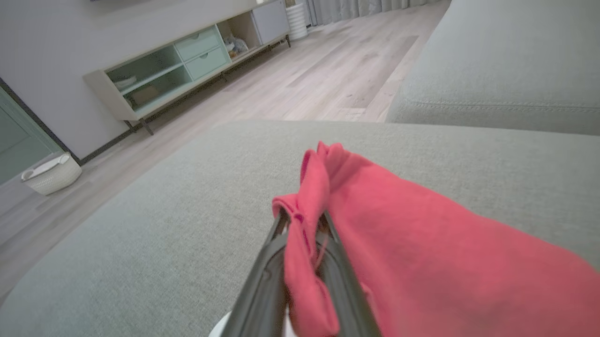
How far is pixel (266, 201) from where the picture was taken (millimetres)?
240
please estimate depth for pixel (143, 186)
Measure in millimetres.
367
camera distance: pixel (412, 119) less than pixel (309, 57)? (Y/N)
Y.
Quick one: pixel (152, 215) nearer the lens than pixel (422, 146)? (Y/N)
N.
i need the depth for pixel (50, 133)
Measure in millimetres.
1550
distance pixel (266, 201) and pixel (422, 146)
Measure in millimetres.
177
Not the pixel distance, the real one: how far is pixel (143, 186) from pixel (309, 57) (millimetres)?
2183
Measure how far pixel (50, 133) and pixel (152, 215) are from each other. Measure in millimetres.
2061
